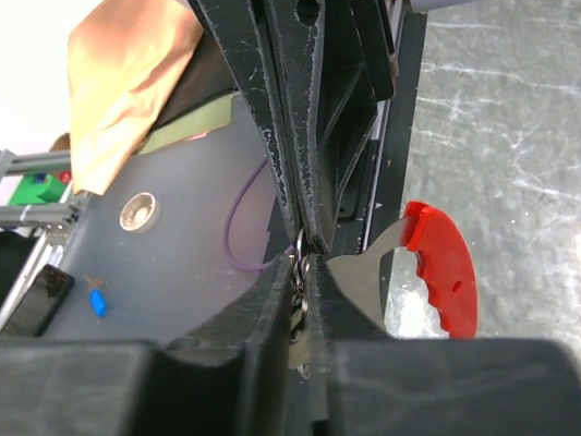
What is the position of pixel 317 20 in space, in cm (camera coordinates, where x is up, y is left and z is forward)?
(6.4, -0.9, 13.6)

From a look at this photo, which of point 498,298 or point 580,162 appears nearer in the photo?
point 498,298

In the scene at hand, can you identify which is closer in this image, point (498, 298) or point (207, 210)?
point (498, 298)

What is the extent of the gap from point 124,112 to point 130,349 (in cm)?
78.8

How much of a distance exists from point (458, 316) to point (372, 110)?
3.89 inches

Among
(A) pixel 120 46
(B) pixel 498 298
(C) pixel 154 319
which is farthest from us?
(A) pixel 120 46

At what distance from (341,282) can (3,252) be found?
3.121 ft

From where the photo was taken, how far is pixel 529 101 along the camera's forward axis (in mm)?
474

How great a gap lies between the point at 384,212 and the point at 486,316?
0.526ft

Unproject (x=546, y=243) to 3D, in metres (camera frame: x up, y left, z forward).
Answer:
(-0.025, -0.244, 0.394)

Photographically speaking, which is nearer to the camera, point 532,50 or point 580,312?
point 580,312

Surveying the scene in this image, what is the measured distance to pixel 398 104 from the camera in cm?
55.9

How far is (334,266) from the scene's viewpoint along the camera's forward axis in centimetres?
15.0

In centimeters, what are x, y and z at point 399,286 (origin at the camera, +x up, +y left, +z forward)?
(-7.0, -11.3, 44.0)

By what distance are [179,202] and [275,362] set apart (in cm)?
58.6

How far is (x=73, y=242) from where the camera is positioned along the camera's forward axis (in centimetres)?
71.1

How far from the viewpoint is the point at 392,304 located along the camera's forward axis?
434 millimetres

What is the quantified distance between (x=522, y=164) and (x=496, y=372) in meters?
0.477

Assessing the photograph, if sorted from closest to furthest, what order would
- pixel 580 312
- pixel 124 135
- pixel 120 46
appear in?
1. pixel 580 312
2. pixel 124 135
3. pixel 120 46

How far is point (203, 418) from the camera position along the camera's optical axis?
47 mm

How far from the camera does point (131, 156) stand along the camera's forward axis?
0.753 m

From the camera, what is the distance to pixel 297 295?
132 mm

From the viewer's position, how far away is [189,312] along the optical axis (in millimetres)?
538
